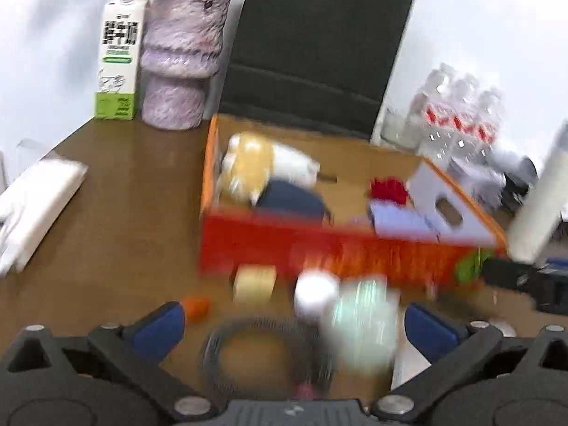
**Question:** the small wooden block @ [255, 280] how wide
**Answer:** 3.3cm.

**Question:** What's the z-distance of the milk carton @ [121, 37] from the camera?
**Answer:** 45.1cm.

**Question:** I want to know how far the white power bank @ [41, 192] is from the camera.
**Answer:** 27.5cm.

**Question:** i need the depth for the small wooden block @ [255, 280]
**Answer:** 27.2cm.

